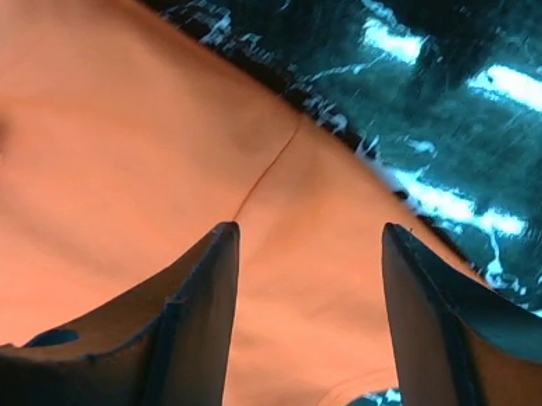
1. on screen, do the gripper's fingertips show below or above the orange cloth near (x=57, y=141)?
Below
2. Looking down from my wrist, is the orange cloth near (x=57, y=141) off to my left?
Yes
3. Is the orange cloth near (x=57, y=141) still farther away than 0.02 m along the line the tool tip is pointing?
Yes
